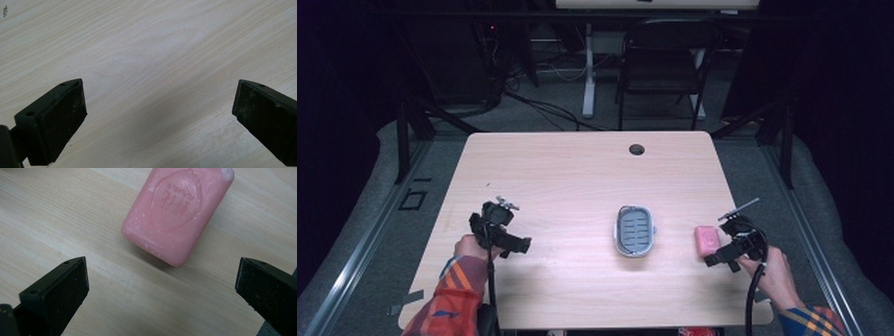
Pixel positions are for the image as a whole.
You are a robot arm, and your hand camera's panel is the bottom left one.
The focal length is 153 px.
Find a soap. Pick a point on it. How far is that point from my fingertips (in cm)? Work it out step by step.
Where the fingertips would meet: pixel (160, 260), depth ≈ 11.2 cm
Soap: pixel (176, 213), depth ≈ 10.6 cm
Forward = object depth − fingertip depth = 10.6 − 11.2 = -0.6 cm
Right of the fingertips ≈ 1.1 cm
Down from the fingertips ≈ -3.3 cm
Total distance = √(forward² + right² + down²) = √((-0.6)² + 1.1² + (-3.3)²) = 3.5 cm
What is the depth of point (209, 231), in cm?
13.0
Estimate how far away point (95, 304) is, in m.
0.147
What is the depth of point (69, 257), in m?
0.148
